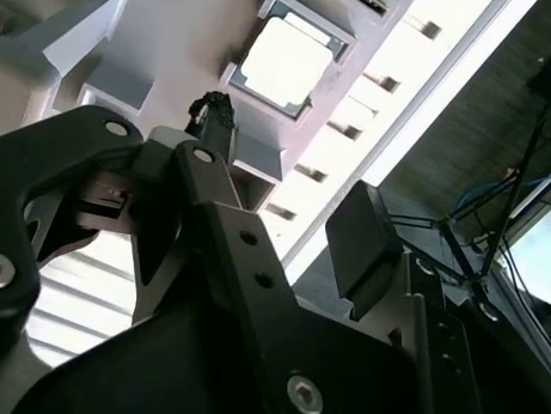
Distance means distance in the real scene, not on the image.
Question: Please determine how far apart the spot at pixel (513, 250) and the spot at pixel (320, 157) are.
Answer: Looks like 46.7 in.

Question: What depth would a depth sensor at the camera report for the spot at pixel (409, 376)?
Answer: It's about 3.4 in away.

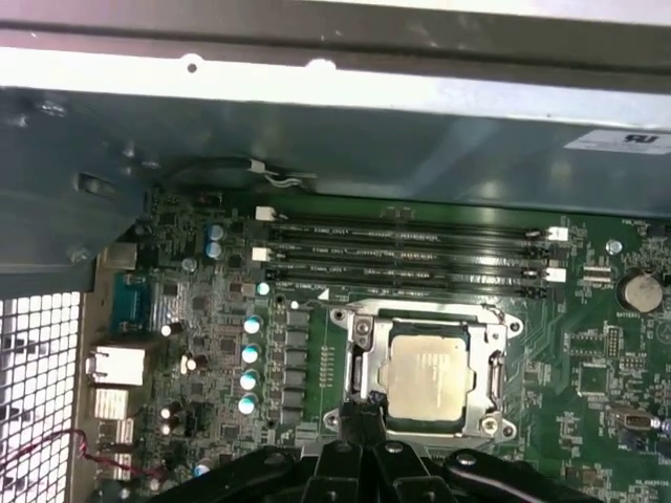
Question: Please determine how far apart the spot at pixel (432, 484) and the spot at pixel (599, 235) are.
Answer: Looks like 7.6 in.

Question: What depth would a depth sensor at the camera report for the spot at pixel (606, 369)?
Answer: It's about 8.8 in away.

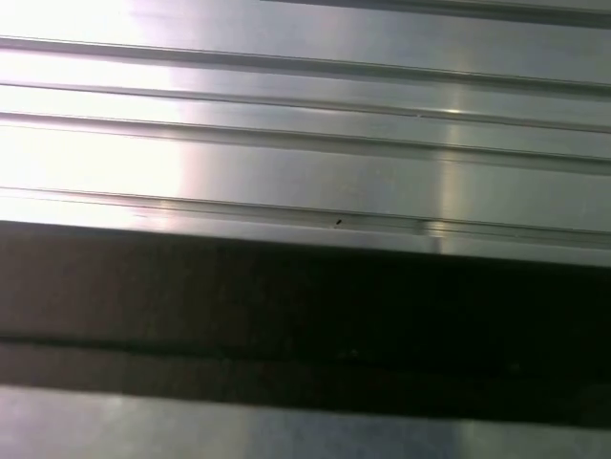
Question: Please determine how far apart the spot at pixel (65, 83) and the spot at pixel (533, 106) are.
Answer: Looks like 9.7 in.

Question: What depth would a depth sensor at the camera report for the spot at pixel (588, 102)?
Answer: It's about 7.7 in away.

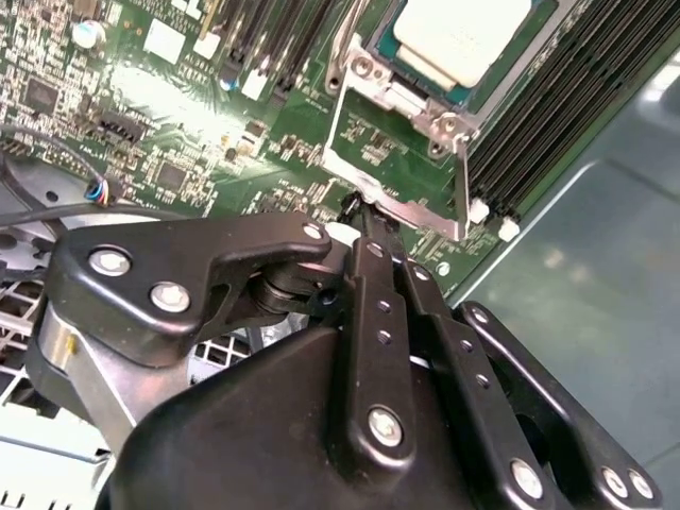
Question: Please determine how far apart the spot at pixel (448, 40) and the spot at pixel (119, 31) are.
Answer: Looks like 5.1 in.

Question: What depth would a depth sensor at the camera report for the spot at pixel (231, 232)?
Answer: It's about 3.9 in away.

